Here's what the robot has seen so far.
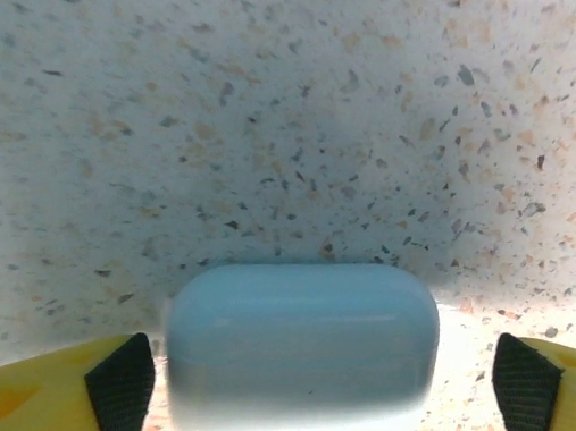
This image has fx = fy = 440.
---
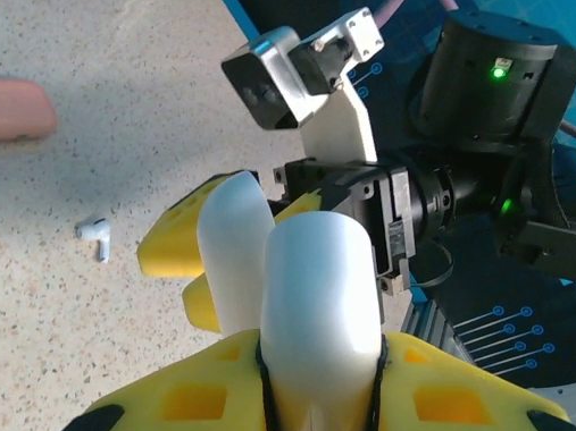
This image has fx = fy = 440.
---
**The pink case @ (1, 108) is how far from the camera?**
0.305 m

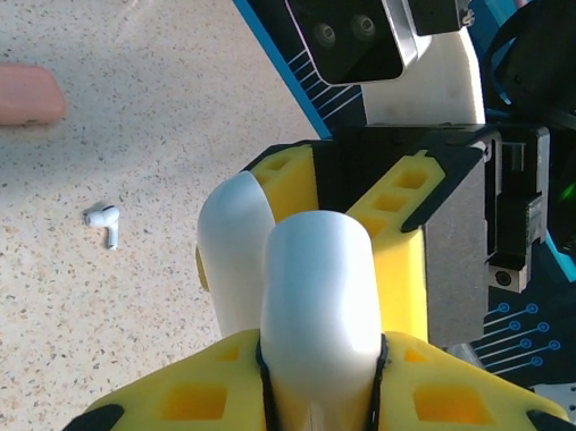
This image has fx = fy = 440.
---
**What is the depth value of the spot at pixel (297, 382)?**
0.068 m

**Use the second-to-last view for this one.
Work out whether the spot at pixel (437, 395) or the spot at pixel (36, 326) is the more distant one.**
the spot at pixel (36, 326)

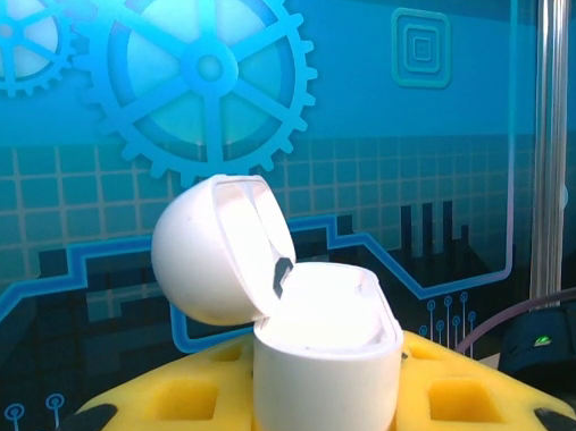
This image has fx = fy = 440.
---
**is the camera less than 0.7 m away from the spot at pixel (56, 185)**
yes

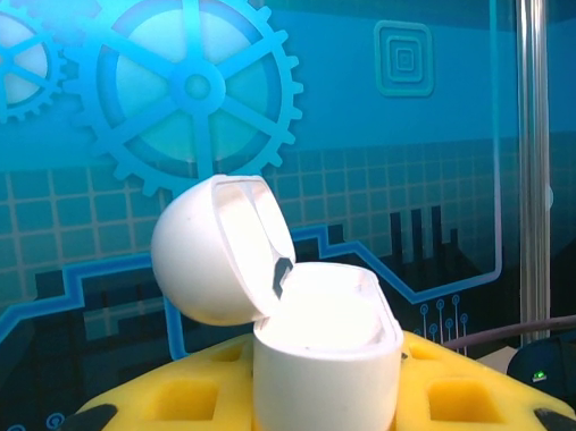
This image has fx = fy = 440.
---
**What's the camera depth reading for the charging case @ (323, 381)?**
0.059 m

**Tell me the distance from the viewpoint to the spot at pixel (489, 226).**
0.785 m

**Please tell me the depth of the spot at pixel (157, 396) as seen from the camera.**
0.069 m

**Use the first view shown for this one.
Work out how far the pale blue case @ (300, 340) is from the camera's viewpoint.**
0.090 m

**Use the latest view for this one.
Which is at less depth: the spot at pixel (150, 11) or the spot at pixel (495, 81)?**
the spot at pixel (150, 11)

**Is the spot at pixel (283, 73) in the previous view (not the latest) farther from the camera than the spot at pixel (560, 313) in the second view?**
no

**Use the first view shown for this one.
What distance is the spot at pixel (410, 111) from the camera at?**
0.099 m

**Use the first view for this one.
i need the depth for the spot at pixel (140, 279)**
0.104 m

